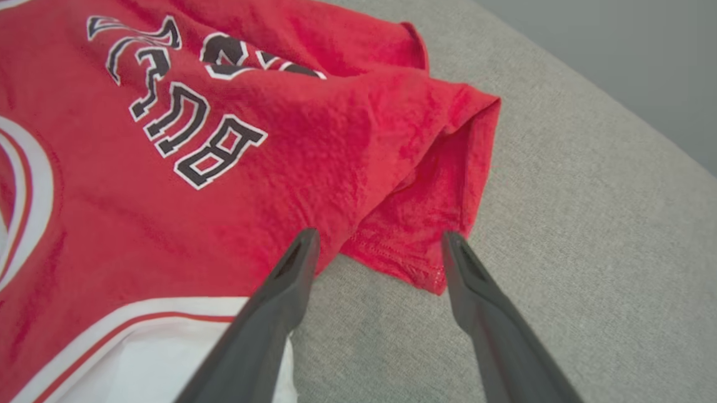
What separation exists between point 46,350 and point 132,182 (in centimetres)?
10.6

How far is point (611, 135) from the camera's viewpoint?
0.872 ft

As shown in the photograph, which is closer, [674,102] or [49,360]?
[49,360]

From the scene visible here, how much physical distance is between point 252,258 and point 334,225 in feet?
0.190

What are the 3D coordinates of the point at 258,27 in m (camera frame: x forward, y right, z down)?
(0.207, -0.066, -0.116)

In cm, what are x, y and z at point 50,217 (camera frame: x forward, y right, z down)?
(18.6, -18.9, 0.9)

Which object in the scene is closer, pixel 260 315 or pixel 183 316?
pixel 260 315

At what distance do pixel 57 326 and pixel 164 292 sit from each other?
0.212 feet

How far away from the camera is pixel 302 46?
0.687 ft

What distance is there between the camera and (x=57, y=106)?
205mm

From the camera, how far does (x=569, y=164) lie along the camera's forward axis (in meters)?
0.243

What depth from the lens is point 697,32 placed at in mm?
344

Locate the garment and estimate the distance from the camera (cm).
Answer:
(268, 174), 18.6 cm

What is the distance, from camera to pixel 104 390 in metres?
0.160

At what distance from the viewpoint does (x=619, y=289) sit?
0.214 m

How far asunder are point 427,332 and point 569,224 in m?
0.137

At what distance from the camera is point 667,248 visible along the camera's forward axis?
0.233 m

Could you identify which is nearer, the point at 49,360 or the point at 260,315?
the point at 260,315
